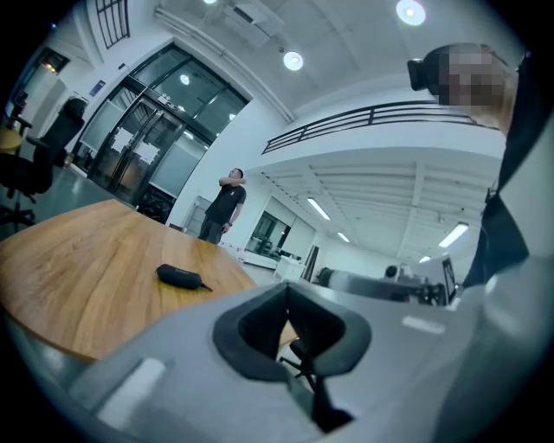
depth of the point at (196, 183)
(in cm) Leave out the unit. 271.6
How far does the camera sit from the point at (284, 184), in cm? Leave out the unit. 375.5
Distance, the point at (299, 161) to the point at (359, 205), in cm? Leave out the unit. 169.7
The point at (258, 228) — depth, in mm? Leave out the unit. 4355
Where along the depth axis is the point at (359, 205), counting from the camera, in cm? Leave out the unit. 267.1
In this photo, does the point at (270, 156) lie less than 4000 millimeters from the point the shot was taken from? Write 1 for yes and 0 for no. 1
